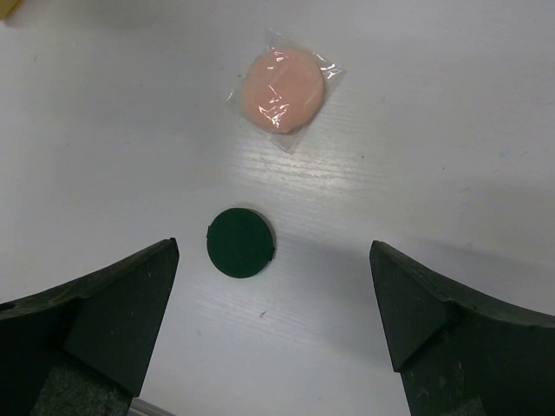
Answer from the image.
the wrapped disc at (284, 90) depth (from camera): 0.234 m.
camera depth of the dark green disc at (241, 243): 0.249 m.
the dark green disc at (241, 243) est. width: 0.053 m.
